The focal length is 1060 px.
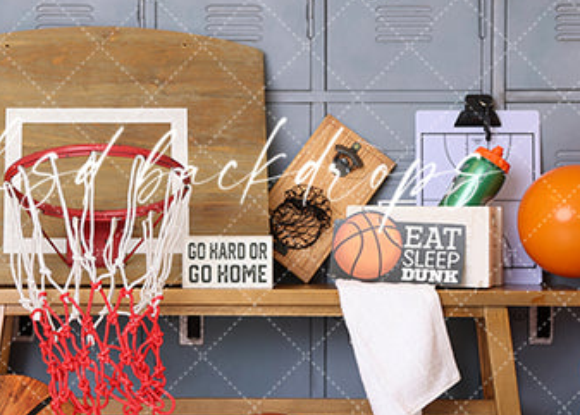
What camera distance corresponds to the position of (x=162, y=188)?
2.86m

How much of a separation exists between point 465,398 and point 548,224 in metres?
0.63

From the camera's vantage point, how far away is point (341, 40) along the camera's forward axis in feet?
10.1

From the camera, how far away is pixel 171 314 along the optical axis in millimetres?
2753

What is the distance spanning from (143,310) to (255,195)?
519 mm

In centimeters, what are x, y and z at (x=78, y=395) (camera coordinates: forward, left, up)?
(286, 58, -51)

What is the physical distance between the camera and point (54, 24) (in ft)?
10.0

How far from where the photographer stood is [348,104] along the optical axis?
3088mm

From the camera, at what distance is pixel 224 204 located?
9.71 feet

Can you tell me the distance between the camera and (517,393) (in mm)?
2785

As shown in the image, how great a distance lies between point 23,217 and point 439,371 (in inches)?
46.9

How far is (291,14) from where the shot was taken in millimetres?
3075

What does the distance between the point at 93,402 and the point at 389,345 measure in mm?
760

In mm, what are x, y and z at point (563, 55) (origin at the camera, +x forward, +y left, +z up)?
(3097, -793, 441)

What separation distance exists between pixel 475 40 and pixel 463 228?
63 cm

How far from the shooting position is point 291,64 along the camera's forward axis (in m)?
3.08

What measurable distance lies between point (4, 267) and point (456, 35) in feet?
4.77

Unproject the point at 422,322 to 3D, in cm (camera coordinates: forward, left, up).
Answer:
(266, -33, -29)
